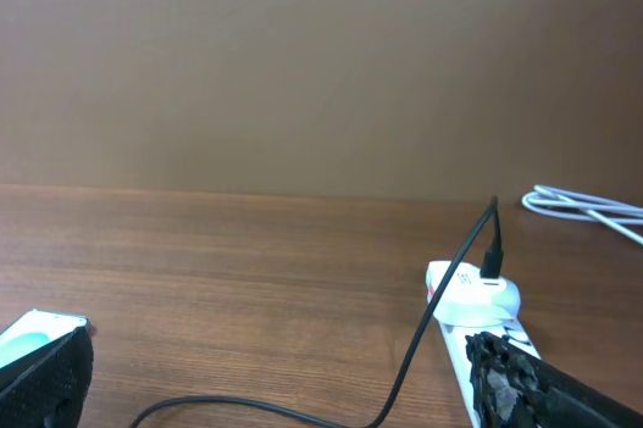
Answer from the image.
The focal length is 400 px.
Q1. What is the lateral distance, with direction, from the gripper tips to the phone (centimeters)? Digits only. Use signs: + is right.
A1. -22.1

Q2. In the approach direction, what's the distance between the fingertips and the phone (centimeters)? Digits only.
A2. 20.7

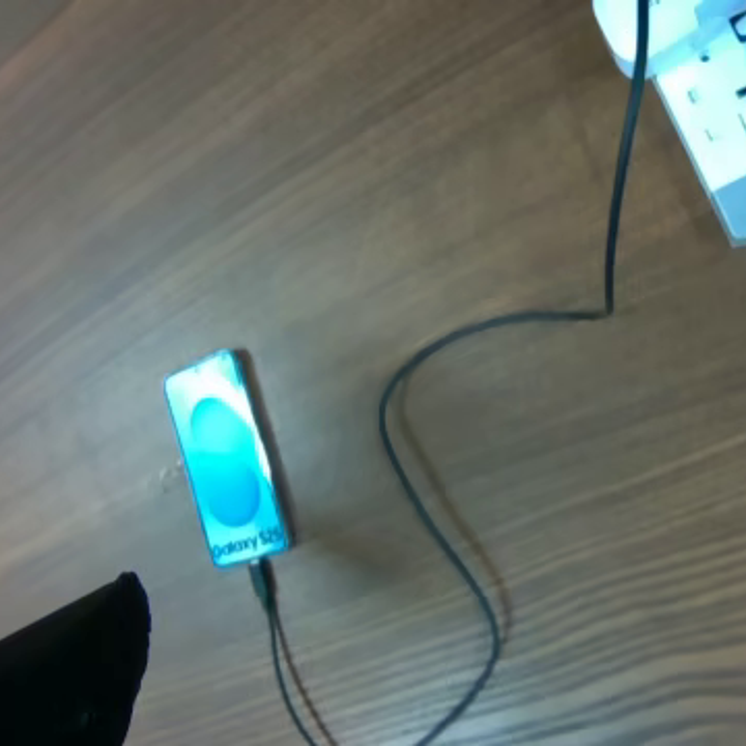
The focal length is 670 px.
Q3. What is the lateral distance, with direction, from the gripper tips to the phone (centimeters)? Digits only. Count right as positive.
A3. -17.7

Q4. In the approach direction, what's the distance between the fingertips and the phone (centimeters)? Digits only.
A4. 33.5

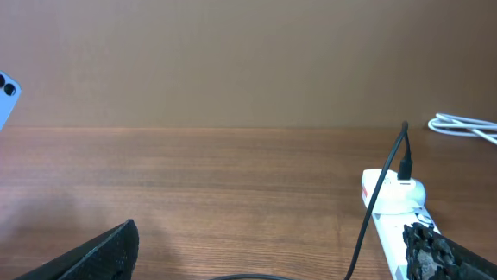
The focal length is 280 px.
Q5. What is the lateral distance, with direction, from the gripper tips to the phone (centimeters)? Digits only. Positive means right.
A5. -27.5

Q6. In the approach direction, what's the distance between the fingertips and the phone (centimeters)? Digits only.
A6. 21.0

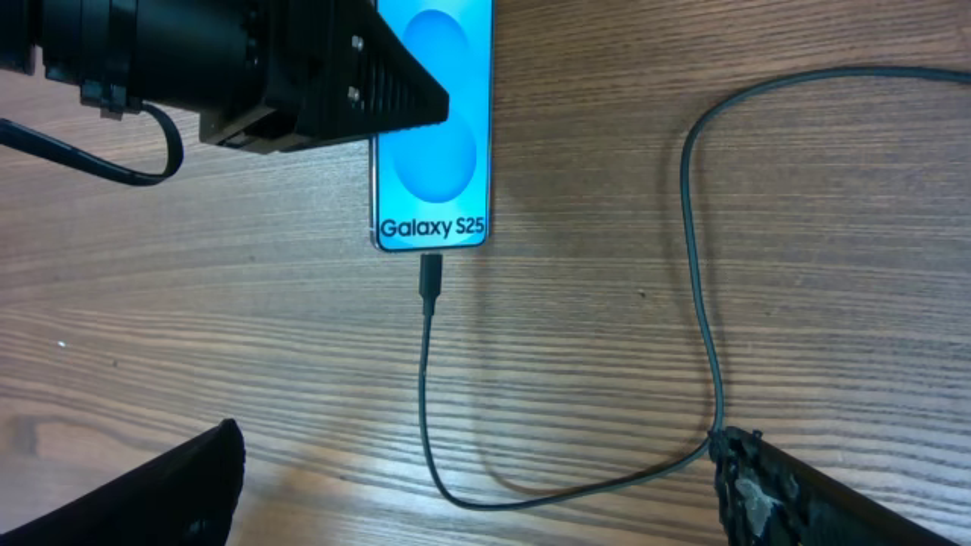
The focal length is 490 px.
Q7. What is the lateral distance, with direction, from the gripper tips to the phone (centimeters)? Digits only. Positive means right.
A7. -3.0

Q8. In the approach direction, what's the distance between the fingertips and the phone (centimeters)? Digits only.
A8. 20.8

